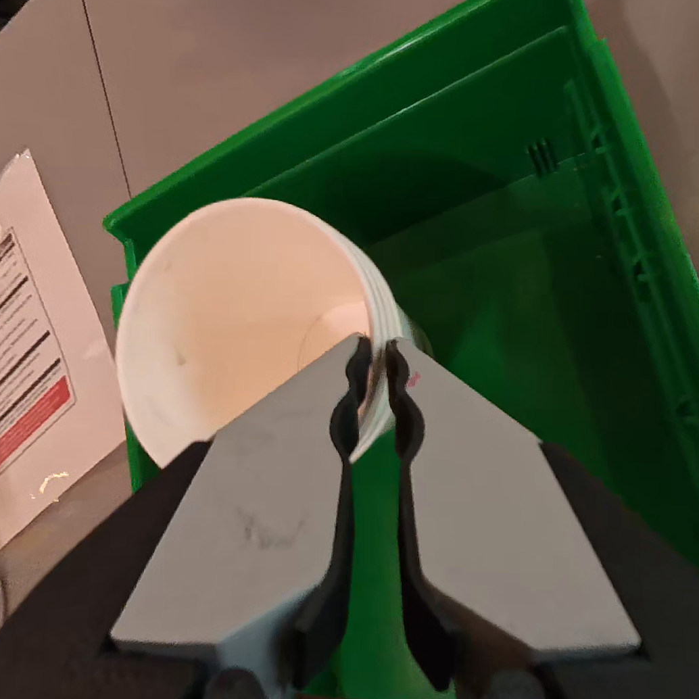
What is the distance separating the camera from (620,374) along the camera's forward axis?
9.13 inches

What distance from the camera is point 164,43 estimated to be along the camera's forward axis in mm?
424

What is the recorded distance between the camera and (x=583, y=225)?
0.251 metres

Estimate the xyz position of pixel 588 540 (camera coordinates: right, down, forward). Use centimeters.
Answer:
(3.4, 2.8, 7.4)

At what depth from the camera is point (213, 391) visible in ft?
0.582

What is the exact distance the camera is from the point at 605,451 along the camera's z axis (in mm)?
230

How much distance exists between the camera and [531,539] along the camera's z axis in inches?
2.92

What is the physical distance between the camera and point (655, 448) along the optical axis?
22.0 cm

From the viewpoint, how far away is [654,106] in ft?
0.818

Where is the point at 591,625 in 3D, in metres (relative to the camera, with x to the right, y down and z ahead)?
(0.030, 0.034, 0.062)

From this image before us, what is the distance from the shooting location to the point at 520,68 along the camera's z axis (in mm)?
206

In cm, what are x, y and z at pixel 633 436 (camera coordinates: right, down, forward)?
(12.3, 3.9, 22.5)
